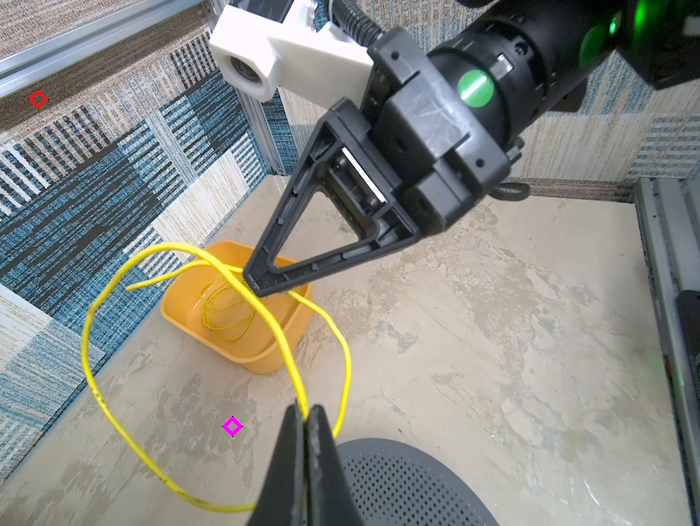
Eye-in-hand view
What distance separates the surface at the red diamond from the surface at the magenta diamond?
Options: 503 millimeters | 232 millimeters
503 millimeters
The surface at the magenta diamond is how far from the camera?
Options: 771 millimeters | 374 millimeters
374 millimeters
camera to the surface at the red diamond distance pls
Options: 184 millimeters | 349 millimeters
349 millimeters
